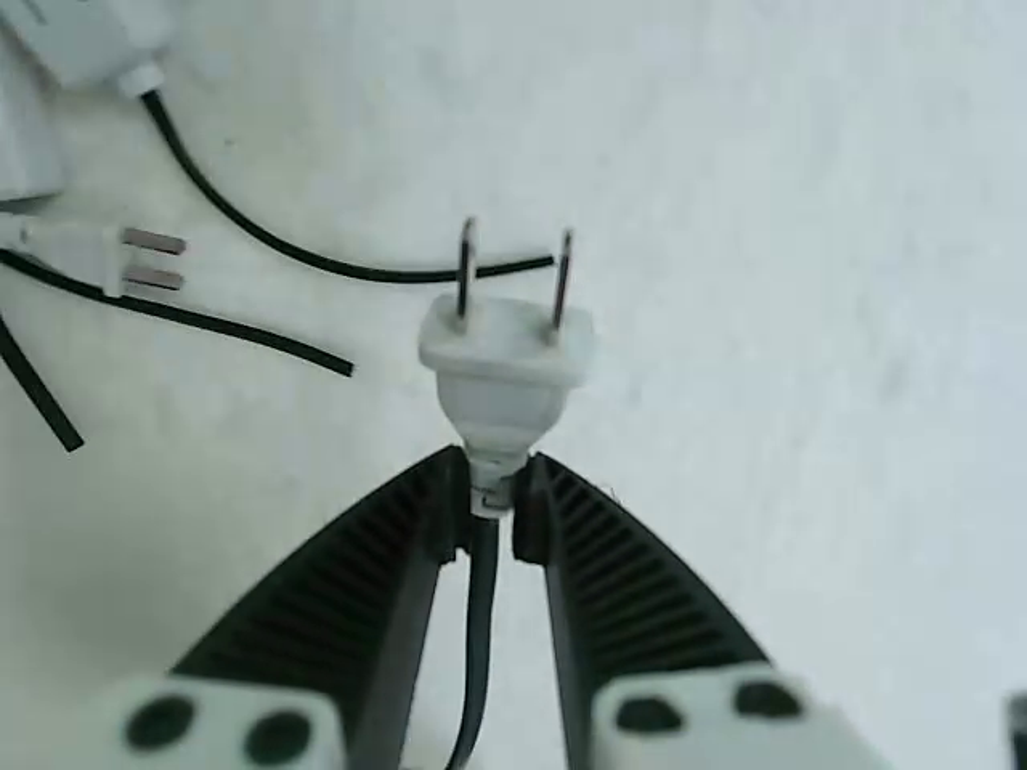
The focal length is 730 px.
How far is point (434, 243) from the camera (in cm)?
20.7
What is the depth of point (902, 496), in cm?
22.9
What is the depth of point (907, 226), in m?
0.205
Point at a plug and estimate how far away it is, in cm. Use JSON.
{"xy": [98, 255], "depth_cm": 20.8}
